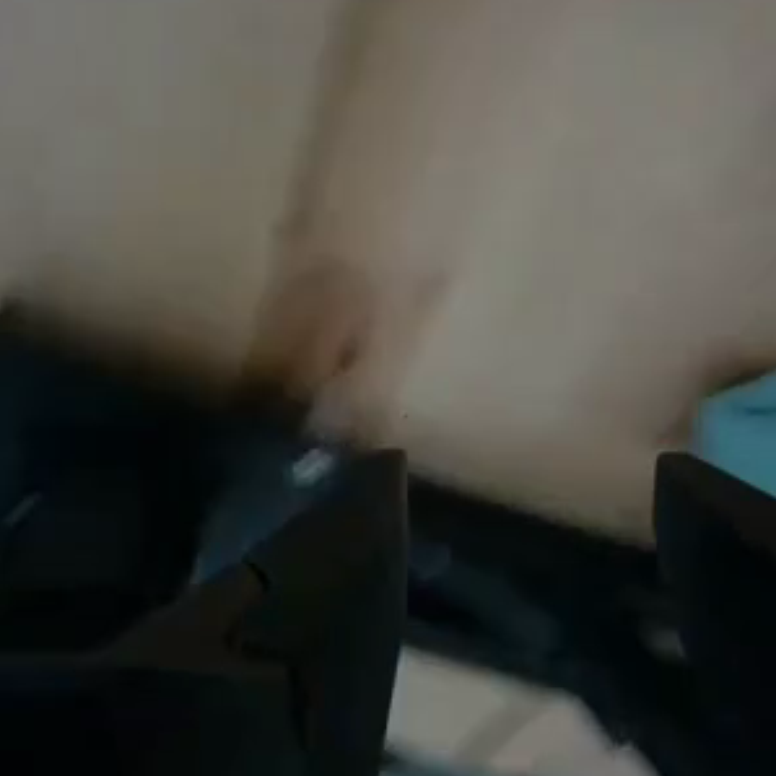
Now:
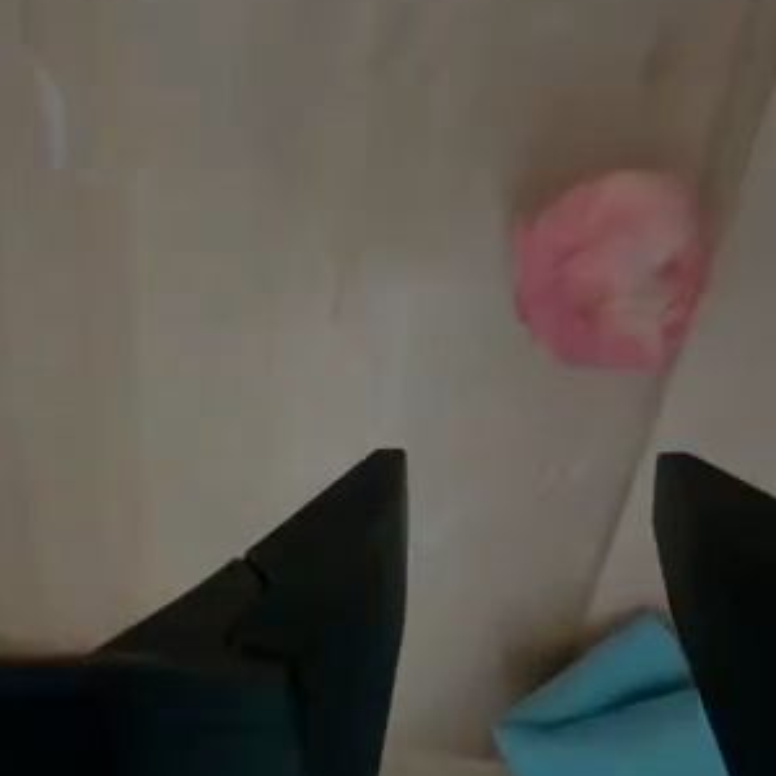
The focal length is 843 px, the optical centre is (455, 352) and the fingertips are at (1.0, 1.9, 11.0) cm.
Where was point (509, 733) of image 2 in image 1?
[709, 414]
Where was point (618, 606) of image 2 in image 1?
out of view
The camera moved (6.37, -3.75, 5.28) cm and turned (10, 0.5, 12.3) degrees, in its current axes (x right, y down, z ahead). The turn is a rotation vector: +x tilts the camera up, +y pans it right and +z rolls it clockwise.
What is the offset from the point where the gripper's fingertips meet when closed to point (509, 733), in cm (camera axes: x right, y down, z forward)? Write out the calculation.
In image 1: (709, 414)
Lens distortion: small
Without the rotation = (709, 414) rotated by (-10, -0.5, -12.3) degrees = (730, 507)
Shift in y = 507 - 733 = -226 px
Pixels from centre = 507 - 352 = 155 px
Depth = (focal length * move down - pixels from centre * move ahead) / shift = (843 * (-3.75) - 155 * 5.28) / (-226) = (-3161.25 - 818.4) / (-226) = -3979.65 / (-226) = 17.6 cm
Right of the camera = (x - centre x) * depth / focal length = (509 - 455) * 17.6 / 843 = 1.1 cm
Down from the camera = (y - centre y) * depth / focal length = (733 - 352) * 17.6 / 843 = 8.0 cm
Offset = (right, down, depth) - fingertips = (1.1, 8.0, 17.6) - (1.0, 1.9, 11.0) = (0.1, 6.1, 6.6) cm
Between the fingers? no
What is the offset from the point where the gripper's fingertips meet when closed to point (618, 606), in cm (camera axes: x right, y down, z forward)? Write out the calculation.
In image 1: out of view, so can't triangulate
Depth ~ 17.9 cm
Right of the camera = (x - centre x) * depth / focal length = (618 - 455) * 17.9 / 843 = 3.5 cm
Down from the camera = (y - centre y) * depth / focal length = (606 - 352) * 17.9 / 843 = 5.4 cm
Offset = (right, down, depth) - fingertips = (3.5, 5.4, 17.9) - (1.0, 1.9, 11.0) = (2.5, 3.5, 6.9) cm
Between the fingers? no
